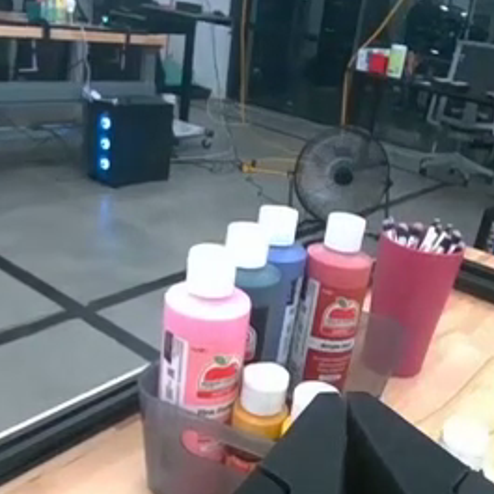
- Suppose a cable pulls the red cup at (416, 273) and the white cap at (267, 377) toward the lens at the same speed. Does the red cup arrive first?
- no
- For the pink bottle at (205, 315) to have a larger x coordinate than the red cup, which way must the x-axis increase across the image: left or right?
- left
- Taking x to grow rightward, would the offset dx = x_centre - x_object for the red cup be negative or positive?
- negative
